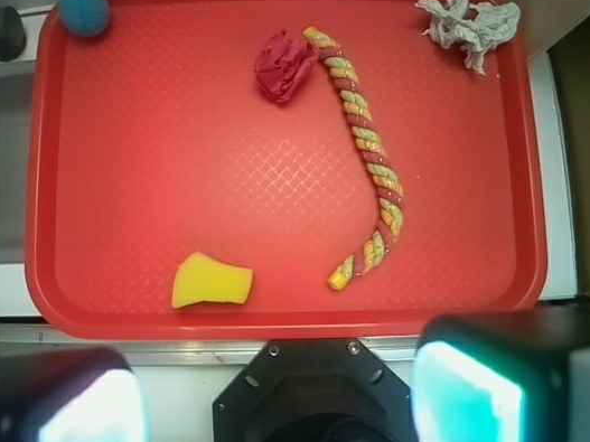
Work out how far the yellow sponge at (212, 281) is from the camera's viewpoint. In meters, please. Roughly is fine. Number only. 0.28
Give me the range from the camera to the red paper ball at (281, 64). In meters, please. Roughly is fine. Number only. 0.29
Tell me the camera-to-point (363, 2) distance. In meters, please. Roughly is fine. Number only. 0.33
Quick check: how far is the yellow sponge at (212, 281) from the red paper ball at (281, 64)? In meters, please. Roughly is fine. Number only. 0.18
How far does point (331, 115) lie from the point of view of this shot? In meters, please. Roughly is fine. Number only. 0.31
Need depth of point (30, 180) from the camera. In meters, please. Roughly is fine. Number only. 0.28
